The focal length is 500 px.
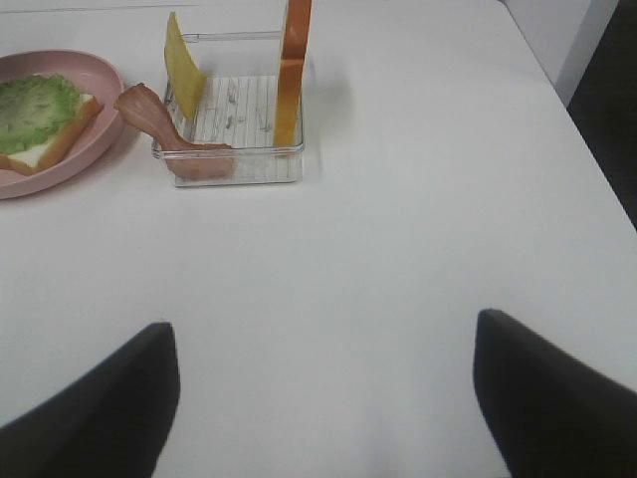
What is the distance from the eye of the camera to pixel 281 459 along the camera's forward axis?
0.32 meters

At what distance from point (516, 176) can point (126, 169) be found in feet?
1.21

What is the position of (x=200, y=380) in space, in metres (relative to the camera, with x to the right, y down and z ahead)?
(-0.082, 0.111, 0.348)

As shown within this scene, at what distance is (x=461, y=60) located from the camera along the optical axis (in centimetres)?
58.6

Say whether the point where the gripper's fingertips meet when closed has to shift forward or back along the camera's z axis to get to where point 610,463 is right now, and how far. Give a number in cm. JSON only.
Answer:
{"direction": "back", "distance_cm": 5.1}

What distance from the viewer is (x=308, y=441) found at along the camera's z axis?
0.32m

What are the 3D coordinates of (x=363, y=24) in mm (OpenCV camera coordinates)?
(57, -249, 634)

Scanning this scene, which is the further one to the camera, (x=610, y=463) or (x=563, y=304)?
(x=563, y=304)

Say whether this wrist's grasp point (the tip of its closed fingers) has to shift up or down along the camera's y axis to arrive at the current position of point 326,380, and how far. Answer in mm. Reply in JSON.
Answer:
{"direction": "down", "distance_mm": 80}

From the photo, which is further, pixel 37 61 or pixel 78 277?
pixel 37 61

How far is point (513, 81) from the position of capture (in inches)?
22.06

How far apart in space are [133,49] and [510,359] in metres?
0.61

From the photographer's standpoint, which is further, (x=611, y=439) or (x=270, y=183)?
(x=270, y=183)

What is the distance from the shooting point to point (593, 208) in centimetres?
44.4

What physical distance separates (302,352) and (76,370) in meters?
0.16

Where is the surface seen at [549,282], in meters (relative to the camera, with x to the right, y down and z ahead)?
(0.182, 0.048, 0.397)

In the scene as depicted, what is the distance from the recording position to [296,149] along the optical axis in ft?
1.42

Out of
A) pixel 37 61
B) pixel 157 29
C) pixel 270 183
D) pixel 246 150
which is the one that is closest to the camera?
pixel 246 150

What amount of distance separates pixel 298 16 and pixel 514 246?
0.859ft

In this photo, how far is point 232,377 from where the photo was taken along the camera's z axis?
34.9cm

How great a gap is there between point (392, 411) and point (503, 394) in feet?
0.81

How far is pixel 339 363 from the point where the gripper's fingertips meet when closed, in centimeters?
24.5

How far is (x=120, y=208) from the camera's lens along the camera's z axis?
1.467ft

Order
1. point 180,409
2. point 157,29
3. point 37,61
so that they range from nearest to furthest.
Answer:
point 180,409, point 37,61, point 157,29

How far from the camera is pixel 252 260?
0.41 meters

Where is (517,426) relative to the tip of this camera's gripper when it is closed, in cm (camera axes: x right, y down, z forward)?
(3.9, 1.0, -2.0)

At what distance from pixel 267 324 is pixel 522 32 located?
48.9 cm
